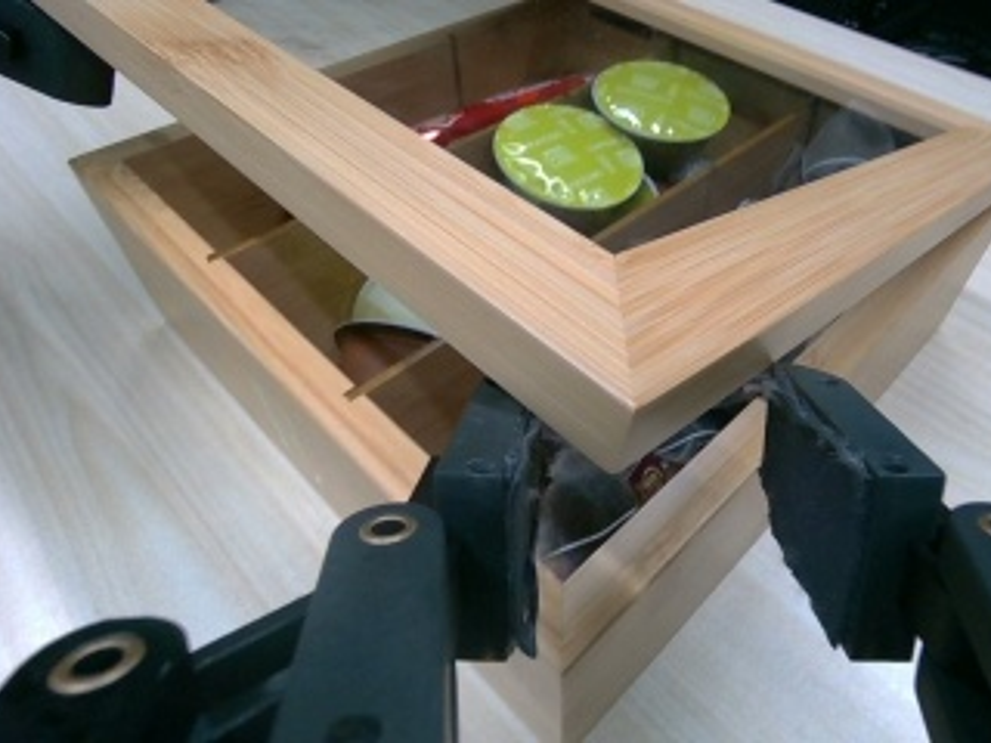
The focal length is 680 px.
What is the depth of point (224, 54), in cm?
14.9
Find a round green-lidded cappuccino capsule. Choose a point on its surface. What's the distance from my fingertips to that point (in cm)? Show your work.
Where the fingertips would meet: at (649, 410), depth: about 11.2 cm
Round green-lidded cappuccino capsule: at (568, 162), depth: about 23.2 cm
Forward = object depth - fingertip depth = 23.2 - 11.2 = 12.0 cm
Right of the fingertips: about -1.9 cm
Down from the fingertips: about -7.8 cm
Distance = sqrt(forward^2 + right^2 + down^2) = sqrt(12.0^2 + (-1.9)^2 + (-7.8)^2) = 14.4 cm
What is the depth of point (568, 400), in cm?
8.1
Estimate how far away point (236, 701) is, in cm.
6.1
